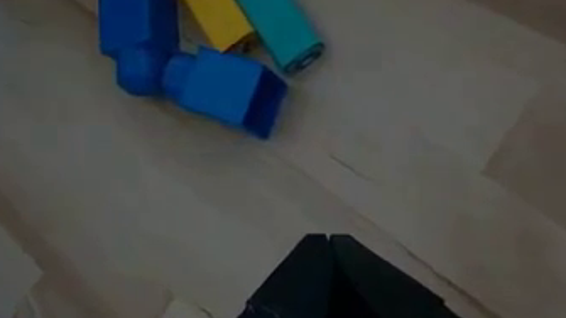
(1) What is the distance between the camera and the blue block located at <223, 85>?
Solution: 26.0 centimeters
(2) Not the length, the width: how wide is the blue block located at <223, 85>?
Solution: 3.2 centimeters
(3) Measure the blue block located at <223, 85> for me, longest side.
Solution: 5.9 centimeters
